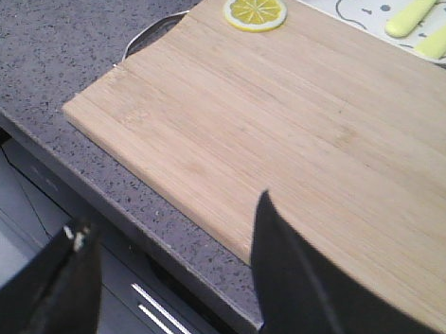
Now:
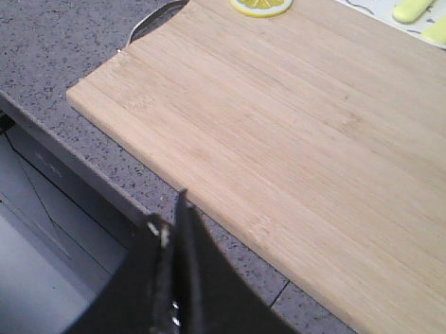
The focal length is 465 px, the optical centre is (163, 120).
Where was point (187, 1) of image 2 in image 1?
[182, 16]
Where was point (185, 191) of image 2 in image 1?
[180, 206]
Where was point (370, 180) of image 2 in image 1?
[364, 194]
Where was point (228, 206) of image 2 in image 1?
[223, 221]
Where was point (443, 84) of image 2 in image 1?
[435, 98]
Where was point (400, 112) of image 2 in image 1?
[393, 126]
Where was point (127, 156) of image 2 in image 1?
[122, 171]
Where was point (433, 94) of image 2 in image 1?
[425, 108]
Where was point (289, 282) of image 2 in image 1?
hidden
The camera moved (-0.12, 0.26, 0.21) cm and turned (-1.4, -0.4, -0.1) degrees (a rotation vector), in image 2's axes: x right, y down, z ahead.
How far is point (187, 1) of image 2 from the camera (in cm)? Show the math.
Same point in image 1: (182, 16)
Lens distortion: small
Without the rotation = (182, 16) rotated by (1.4, 0.4, 0.1) degrees = (186, 4)
Shift in y = 4 - 1 = 3 px, too small to triangulate
Estimated depth: about 44.9 cm
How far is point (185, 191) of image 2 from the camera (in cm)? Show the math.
Same point in image 1: (180, 206)
Lens distortion: small
Without the rotation = (180, 206) rotated by (1.4, 0.4, 0.1) degrees = (183, 194)
Shift in y = 194 - 191 = 3 px, too small to triangulate
Estimated depth: about 31.8 cm
